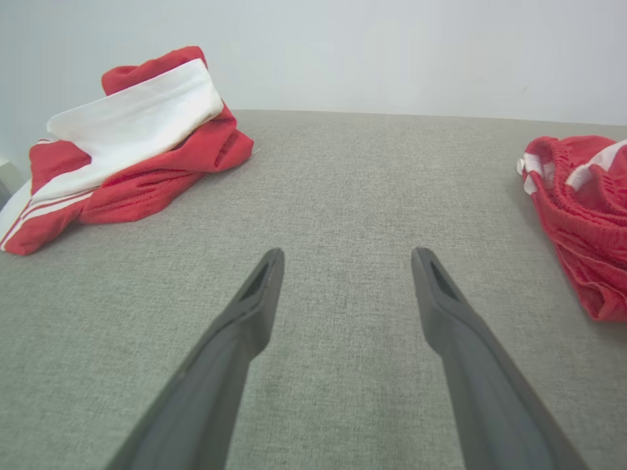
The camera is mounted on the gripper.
The distance between the lens and the surface at [309, 179] is 11 inches.
In the real scene, the surface at [326, 190] and the surface at [198, 375] are separated by 8 inches, point to point.
The distance from the camera to the surface at [48, 151] is 12 inches.
The additional distance from the camera to the surface at [477, 92], beyond the surface at [198, 375], is 19 inches.
The surface at [515, 42] has a depth from the camera of 20 inches.
In camera coordinates, the surface at [326, 190] has a depth of 10 inches.
